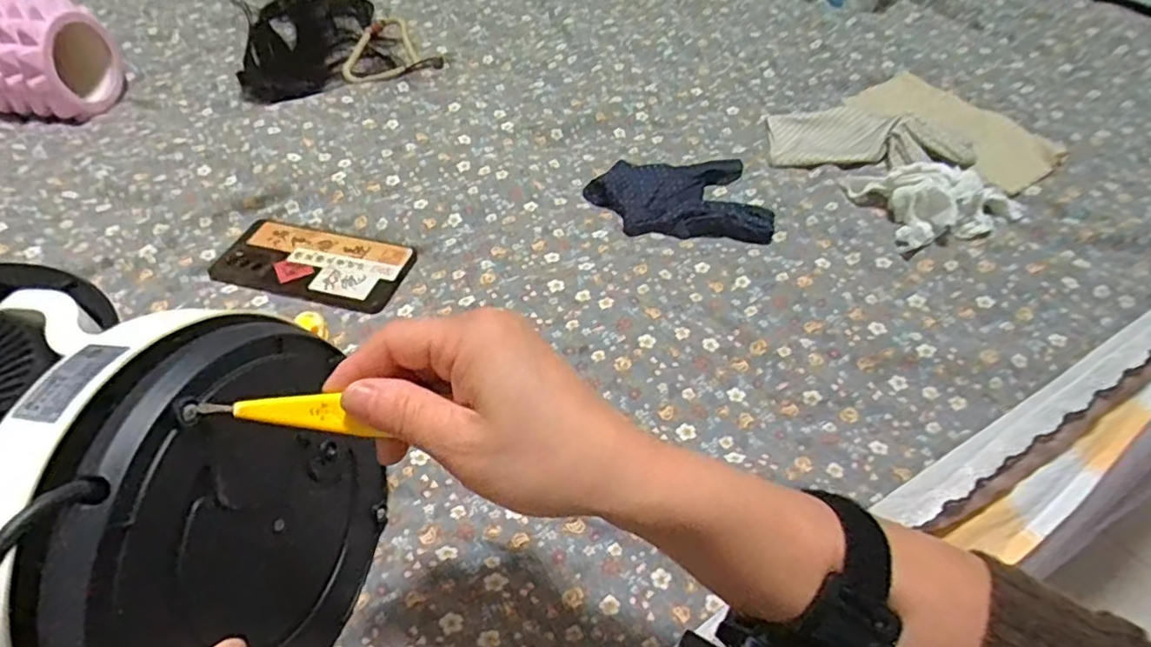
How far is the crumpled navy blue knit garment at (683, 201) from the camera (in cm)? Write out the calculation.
Edge pixels: (584, 198), (771, 210)
True size across the view ≈ 17.3 cm
Size in pixels = √((771 - 584)² + (210 - 198)²) = 187 px
Focal length ≈ 630 px
Depth = focal length · true size / size in pixels = 630 · 17.3 / 187 = 58.3 cm
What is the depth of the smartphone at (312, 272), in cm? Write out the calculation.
Edge pixels: (227, 248), (401, 282)
True size across the view ≈ 15.4 cm
Size in pixels = √((401 - 227)² + (282 - 248)²) = 177 px
Depth = focal length · true size / size in pixels = 630 · 15.4 / 177 = 54.8 cm
